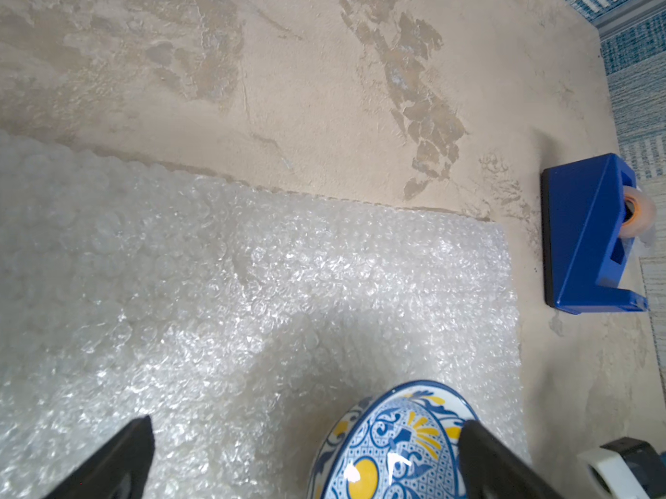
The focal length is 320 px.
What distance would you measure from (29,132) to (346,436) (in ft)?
0.614

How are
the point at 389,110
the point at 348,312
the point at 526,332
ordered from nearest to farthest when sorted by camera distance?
the point at 348,312 → the point at 389,110 → the point at 526,332

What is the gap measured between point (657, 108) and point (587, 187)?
0.406m

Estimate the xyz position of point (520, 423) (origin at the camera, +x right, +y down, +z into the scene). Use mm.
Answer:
(166, 144, 308)

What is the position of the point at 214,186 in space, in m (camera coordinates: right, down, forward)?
(-0.065, -0.032, 0.169)

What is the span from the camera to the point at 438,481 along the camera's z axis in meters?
0.205

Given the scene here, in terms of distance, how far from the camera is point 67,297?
0.133 m

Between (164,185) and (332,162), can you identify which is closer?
(164,185)

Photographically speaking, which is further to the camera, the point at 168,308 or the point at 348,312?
the point at 348,312

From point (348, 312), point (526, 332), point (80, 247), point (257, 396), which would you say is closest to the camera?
point (80, 247)

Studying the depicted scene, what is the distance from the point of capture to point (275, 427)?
0.590 feet

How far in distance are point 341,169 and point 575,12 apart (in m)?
0.589

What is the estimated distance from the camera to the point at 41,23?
0.130 m

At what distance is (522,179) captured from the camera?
13.83 inches

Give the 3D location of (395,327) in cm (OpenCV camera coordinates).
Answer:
(4.2, 5.1, 23.2)

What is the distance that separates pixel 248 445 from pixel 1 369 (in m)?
0.112

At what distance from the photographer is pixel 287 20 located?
0.664 feet

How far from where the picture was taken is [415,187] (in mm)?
256

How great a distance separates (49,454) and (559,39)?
25.98 inches

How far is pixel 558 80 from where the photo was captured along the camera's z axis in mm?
439

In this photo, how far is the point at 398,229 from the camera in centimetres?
24.2

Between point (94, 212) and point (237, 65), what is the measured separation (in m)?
0.109

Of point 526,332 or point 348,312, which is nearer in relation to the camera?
point 348,312
